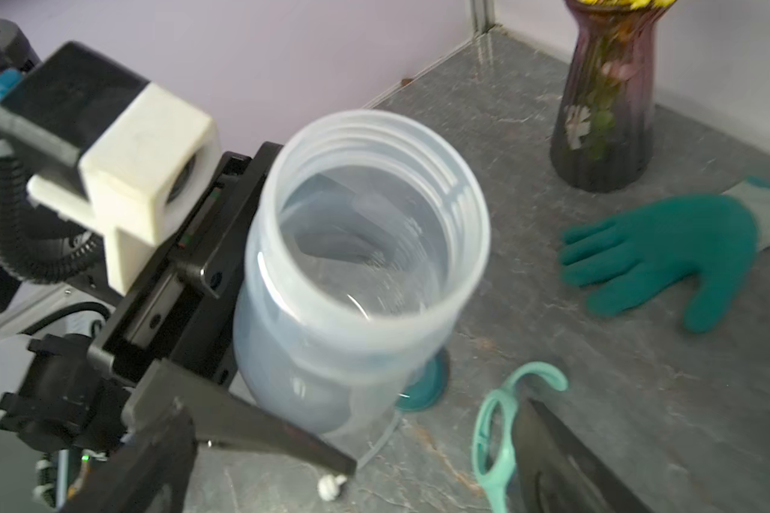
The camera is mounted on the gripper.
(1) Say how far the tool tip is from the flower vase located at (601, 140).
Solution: Around 43.2 cm
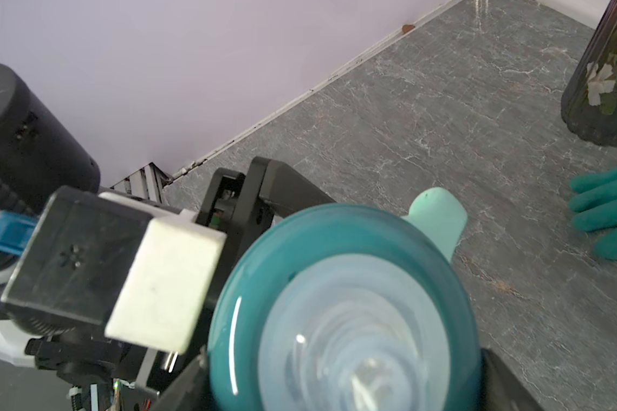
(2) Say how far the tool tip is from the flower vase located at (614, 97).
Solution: Around 44.4 cm
